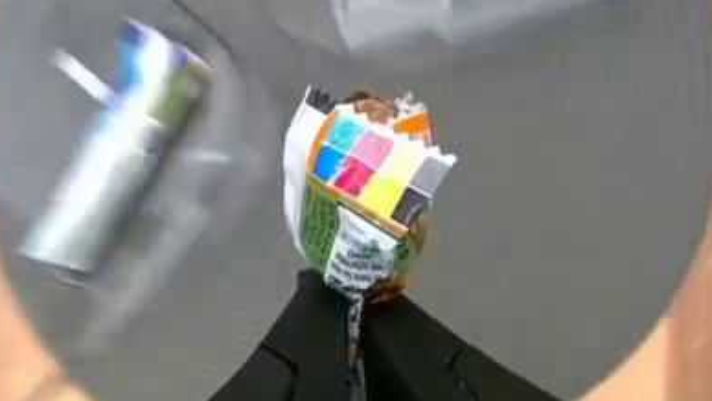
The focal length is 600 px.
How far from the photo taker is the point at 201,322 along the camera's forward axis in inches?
11.89

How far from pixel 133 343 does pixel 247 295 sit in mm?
71

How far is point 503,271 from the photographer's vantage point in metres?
0.28

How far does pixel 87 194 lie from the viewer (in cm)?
28.6

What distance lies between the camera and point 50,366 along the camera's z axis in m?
0.32

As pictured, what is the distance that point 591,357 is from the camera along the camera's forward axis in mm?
275

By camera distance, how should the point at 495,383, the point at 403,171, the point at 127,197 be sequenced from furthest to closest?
the point at 127,197
the point at 403,171
the point at 495,383

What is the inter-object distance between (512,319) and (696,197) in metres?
0.09

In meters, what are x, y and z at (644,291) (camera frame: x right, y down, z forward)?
(0.121, 0.039, 0.271)

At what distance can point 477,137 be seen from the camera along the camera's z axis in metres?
0.28

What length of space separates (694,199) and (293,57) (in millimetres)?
185

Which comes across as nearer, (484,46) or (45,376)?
(484,46)

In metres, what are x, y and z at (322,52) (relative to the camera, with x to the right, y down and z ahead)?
(-0.017, -0.071, 0.285)

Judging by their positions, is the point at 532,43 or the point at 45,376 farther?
the point at 45,376

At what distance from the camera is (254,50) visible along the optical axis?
290 millimetres

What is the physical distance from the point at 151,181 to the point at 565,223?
7.89 inches

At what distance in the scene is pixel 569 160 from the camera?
10.71 inches

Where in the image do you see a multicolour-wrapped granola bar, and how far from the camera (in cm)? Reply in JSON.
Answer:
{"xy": [359, 188], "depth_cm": 9.0}
